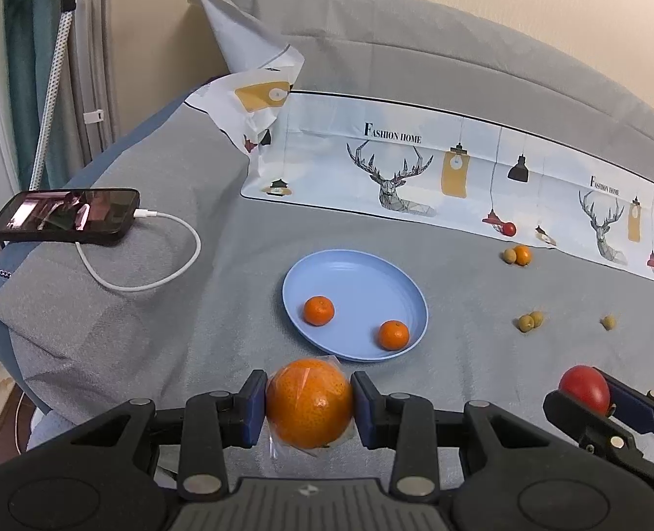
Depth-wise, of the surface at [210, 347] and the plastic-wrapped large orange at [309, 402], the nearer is the plastic-wrapped large orange at [309, 402].
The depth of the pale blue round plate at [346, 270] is 53 centimetres.
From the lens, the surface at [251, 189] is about 68 centimetres away.
